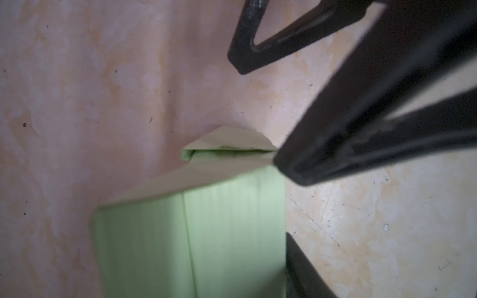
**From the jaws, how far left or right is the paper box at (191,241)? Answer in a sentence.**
The left/right displacement of the paper box relative to the tool tip is 1.6 cm left.

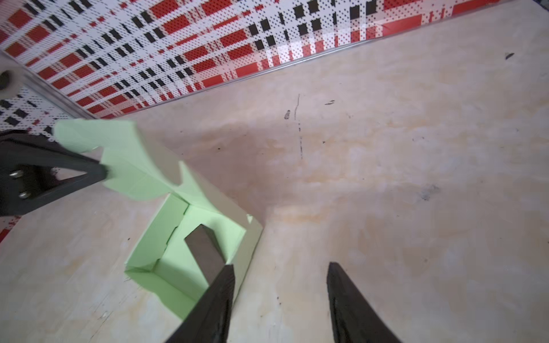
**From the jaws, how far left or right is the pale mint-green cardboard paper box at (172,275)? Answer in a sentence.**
The left/right displacement of the pale mint-green cardboard paper box relative to the tool tip is 14.0 cm left.

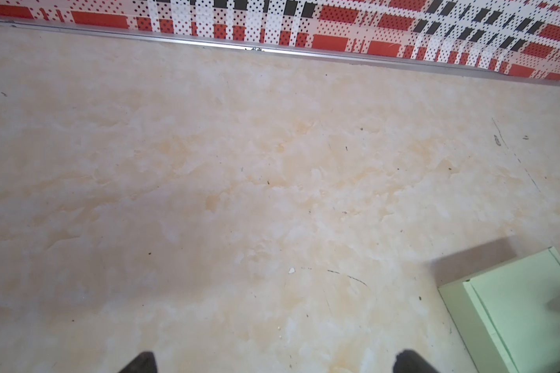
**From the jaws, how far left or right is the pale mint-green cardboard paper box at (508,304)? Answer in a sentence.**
The left/right displacement of the pale mint-green cardboard paper box relative to the tool tip is 24.5 cm right.

